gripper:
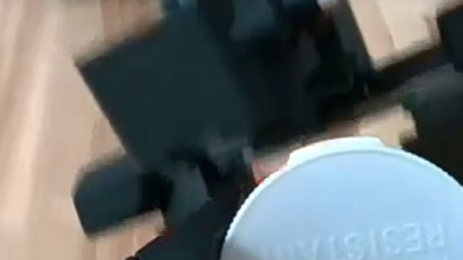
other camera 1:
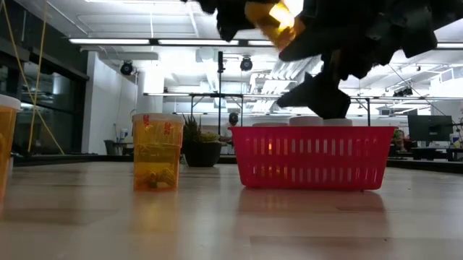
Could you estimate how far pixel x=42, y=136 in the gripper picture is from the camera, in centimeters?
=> 37.2
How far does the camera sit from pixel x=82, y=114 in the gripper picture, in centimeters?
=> 38.5
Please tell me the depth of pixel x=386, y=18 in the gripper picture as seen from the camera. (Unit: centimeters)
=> 44.3
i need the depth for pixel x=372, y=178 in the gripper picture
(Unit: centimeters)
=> 7.8
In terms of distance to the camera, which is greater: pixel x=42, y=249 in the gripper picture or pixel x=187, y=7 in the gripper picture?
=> pixel x=42, y=249 in the gripper picture
